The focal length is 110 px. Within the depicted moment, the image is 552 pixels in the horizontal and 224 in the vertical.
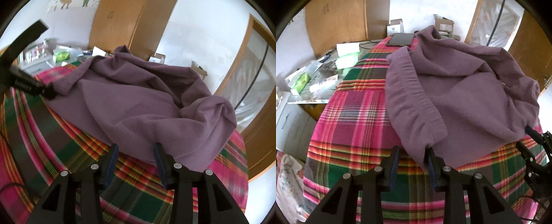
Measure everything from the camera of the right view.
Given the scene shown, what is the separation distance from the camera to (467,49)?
0.173 metres

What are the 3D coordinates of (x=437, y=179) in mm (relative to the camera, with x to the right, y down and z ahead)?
(18, 43, 69)

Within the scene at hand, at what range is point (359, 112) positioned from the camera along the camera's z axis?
0.149 m

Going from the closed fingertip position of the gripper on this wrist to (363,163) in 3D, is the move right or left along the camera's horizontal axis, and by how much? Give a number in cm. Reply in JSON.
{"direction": "left", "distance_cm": 6.3}

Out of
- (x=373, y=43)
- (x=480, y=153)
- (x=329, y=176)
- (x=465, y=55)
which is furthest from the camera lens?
(x=373, y=43)

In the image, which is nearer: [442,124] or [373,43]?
[442,124]

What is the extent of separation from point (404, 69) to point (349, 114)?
0.111 meters

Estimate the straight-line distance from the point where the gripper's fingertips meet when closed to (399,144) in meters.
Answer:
0.018

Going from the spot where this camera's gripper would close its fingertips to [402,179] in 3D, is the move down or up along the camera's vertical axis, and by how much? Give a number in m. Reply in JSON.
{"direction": "down", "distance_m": 0.036}

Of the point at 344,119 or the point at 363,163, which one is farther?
the point at 344,119

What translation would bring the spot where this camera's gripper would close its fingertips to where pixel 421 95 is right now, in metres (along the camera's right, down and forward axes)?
(0.012, -0.068, 0.006)

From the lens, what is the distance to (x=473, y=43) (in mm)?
1079

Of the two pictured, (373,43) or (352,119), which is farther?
(373,43)

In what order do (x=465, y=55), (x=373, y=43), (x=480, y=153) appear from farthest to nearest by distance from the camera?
(x=373, y=43)
(x=465, y=55)
(x=480, y=153)

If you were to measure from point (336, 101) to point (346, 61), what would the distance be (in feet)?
1.186

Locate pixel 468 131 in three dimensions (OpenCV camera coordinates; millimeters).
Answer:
(83, 16, 142)

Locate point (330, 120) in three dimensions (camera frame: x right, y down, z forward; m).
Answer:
(-0.135, -0.001, 0.137)

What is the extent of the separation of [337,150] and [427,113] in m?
0.136

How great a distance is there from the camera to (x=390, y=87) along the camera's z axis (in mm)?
146

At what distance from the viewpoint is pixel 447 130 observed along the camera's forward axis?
0.141 metres

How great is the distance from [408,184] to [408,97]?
0.108 metres

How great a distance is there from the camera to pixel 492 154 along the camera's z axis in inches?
5.39

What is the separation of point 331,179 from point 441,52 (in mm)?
290

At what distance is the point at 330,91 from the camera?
0.322 metres

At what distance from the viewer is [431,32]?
15.6cm

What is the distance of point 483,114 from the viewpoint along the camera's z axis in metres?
0.145

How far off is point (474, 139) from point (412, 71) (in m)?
0.138
